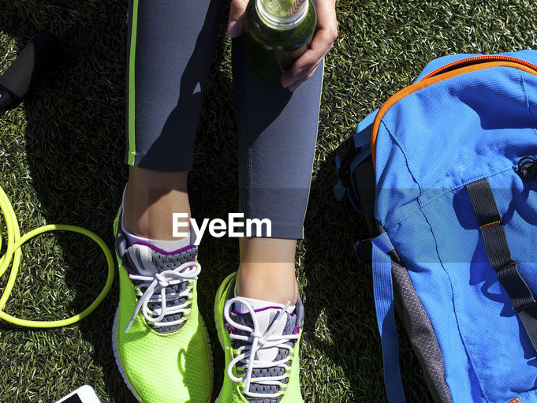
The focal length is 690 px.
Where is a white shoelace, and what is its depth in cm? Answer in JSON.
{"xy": [256, 349], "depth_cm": 66.2}
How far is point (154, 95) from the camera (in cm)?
61.1
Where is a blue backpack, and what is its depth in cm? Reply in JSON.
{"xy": [534, 281], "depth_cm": 68.6}
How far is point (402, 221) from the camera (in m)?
0.69
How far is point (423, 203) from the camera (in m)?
0.69
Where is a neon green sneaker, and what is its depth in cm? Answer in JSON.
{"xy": [257, 402], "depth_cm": 67.4}
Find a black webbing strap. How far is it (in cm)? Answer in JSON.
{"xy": [516, 281], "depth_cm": 68.1}
